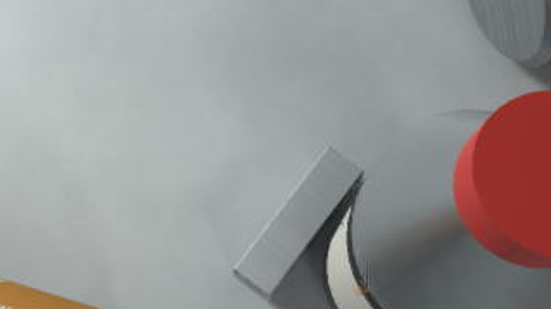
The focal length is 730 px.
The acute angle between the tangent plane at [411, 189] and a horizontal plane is 64°.
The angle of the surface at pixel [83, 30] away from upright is 90°.
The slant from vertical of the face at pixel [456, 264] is 26°.
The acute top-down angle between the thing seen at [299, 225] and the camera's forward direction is 33°.
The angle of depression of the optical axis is 74°.
